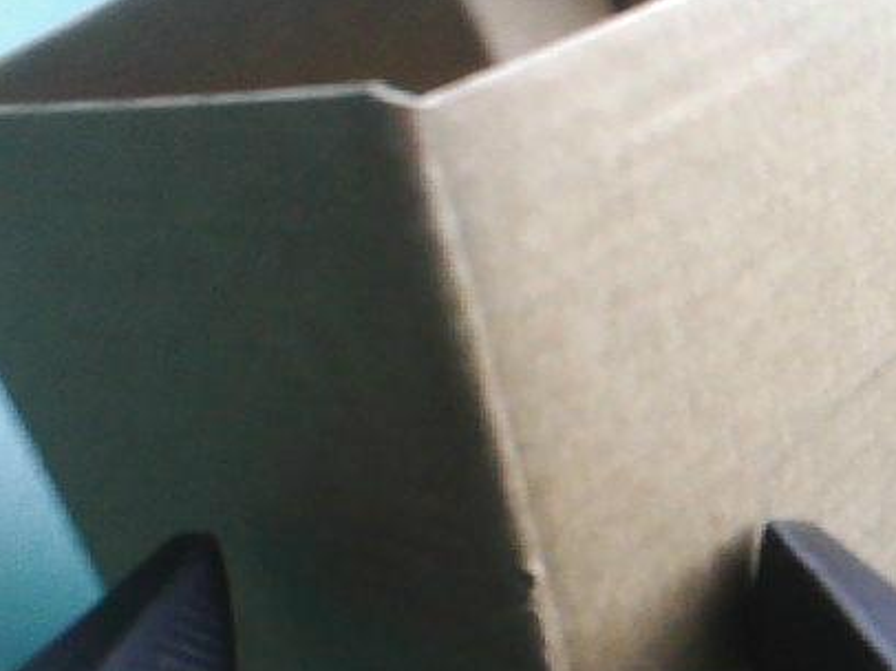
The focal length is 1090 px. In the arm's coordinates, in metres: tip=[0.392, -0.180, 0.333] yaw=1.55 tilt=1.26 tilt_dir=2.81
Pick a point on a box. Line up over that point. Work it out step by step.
Box: pixel (711, 241)
Going straight down, the gripper lands at: (497, 607)
Gap right in the image ≈ -0.007 m (measured in the arm's xy plane; from this camera angle, the point appears right of the landing spot)
Gap up in the image ≈ 0.020 m
Image right, in the arm's axes = (cos(yaw), sin(yaw)) = (cos(1.55), sin(1.55)) = (0.021, 1.000)
Image up, in the arm's axes = (-sin(yaw), cos(yaw)) = (-1.000, 0.021)
Move = gap right × image right + gap up × image up = -0.007 × (0.021, 1.000) + 0.020 × (-1.000, 0.021) = (-0.020, -0.007) m
New position = tip + move = (0.392, -0.180) + (-0.020, -0.007) = (0.372, -0.187) m
Distance to move = √((-0.020)² + (-0.007)²) = 0.021 m
Lined up already (within 0.02 m)? 0.021 ≥ 0.02, so no
